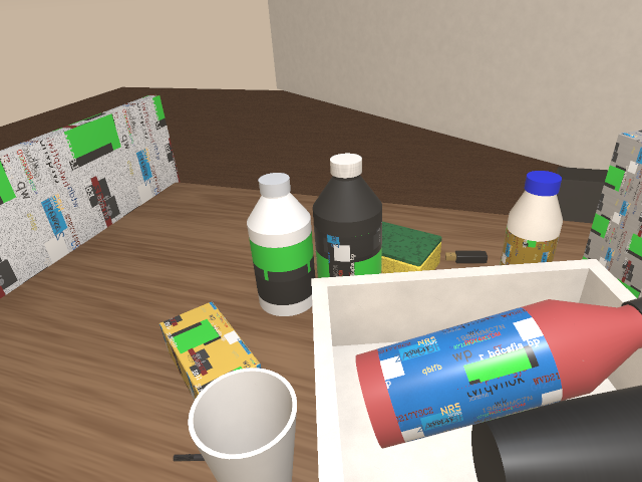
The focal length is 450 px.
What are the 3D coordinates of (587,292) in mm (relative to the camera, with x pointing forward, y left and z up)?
(400, -239, -46)

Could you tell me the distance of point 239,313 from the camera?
19.12 inches

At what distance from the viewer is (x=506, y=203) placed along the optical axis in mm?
2381

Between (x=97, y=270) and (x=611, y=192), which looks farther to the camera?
(x=97, y=270)

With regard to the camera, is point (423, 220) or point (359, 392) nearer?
point (359, 392)

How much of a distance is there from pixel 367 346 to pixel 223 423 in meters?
0.163

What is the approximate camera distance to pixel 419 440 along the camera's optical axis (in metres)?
0.340

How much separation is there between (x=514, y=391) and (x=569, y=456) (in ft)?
0.150

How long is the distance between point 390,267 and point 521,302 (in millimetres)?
145

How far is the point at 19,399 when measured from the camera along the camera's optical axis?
1.314 ft

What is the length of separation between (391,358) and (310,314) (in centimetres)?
21.2

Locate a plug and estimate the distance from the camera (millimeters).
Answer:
(467, 257), 537 millimeters

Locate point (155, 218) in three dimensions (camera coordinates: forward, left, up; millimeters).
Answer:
(696, 257, 35)

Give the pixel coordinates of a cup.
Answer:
[246, 426]

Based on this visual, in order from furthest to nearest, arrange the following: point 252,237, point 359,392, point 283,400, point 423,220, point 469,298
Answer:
point 423,220 → point 252,237 → point 469,298 → point 359,392 → point 283,400

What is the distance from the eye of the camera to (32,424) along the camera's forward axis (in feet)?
1.235

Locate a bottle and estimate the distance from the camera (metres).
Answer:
[281,248], 0.434 metres

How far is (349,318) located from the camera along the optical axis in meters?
0.414

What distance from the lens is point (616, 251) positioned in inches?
16.67

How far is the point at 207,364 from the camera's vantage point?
37.3 cm
